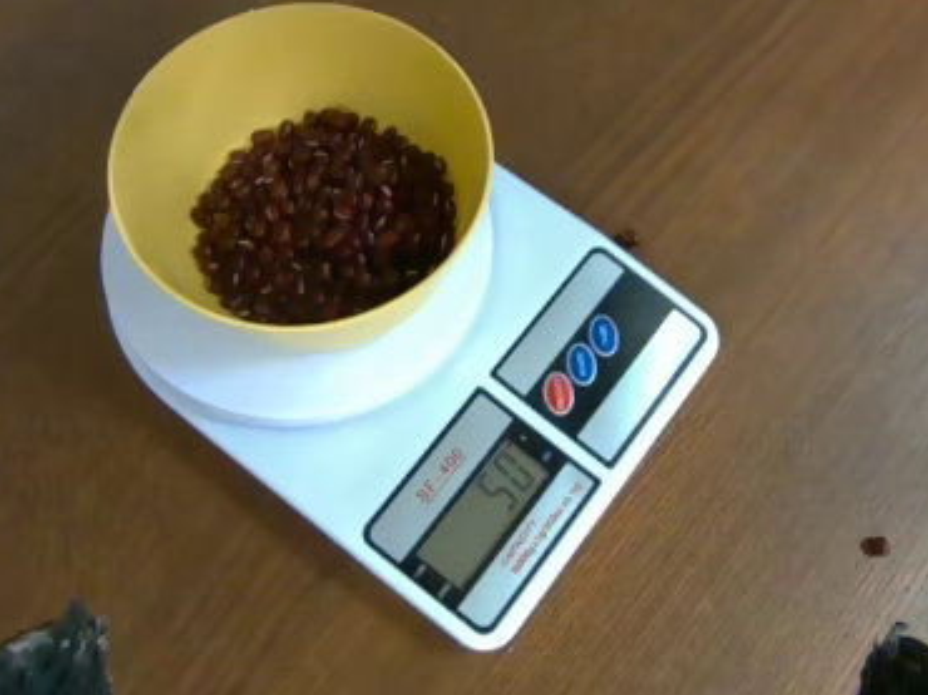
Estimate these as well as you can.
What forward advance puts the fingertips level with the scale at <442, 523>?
Looks like 16.2 cm.
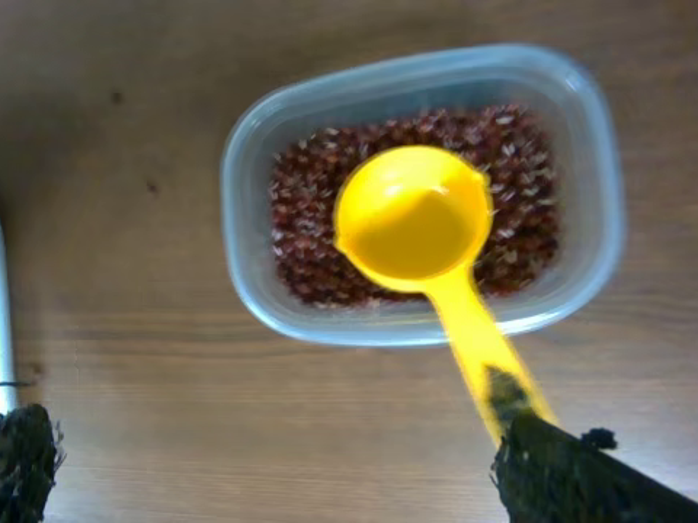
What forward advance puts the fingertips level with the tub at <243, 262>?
Looks like 12.6 cm.
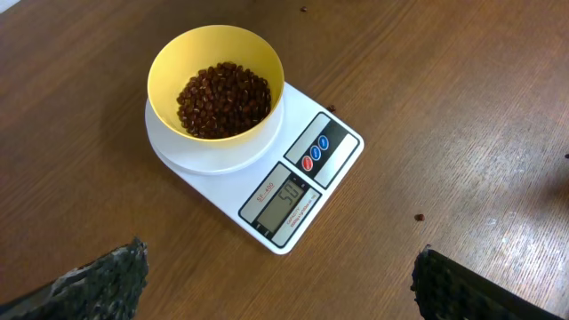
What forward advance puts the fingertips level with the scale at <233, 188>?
Looks like 17.2 cm.
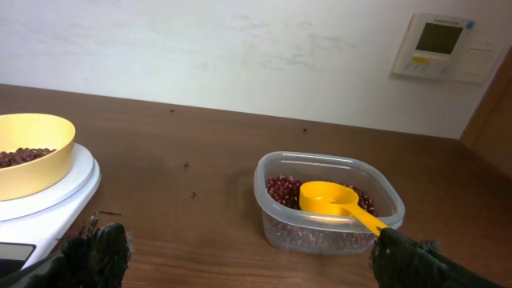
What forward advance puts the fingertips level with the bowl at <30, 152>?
Looks like 20.2 cm.
